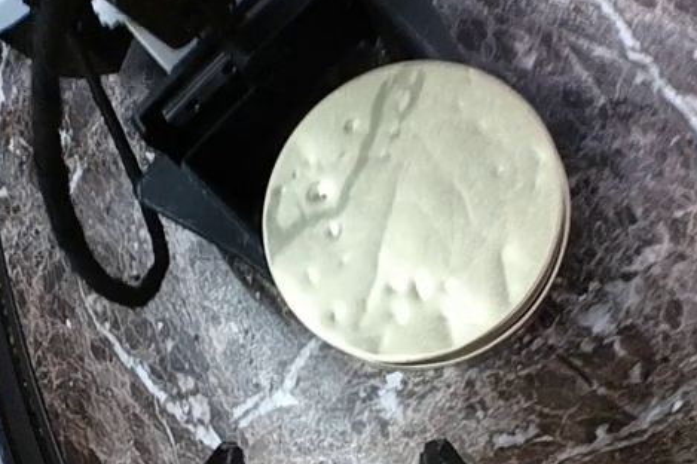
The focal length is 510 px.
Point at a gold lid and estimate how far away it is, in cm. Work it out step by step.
Location: (415, 216)
Endpoints: (277, 283), (553, 144)
Apparent size = sqrt((553 - 277)^2 + (283 - 144)^2) = 309 px
Real size ≈ 7.9 cm
Distance = focal length * real size / apparent size = 510 * 7.9 / 309 = 13.0 cm
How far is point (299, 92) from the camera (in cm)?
19.7
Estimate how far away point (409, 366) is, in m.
0.119
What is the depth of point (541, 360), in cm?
16.0
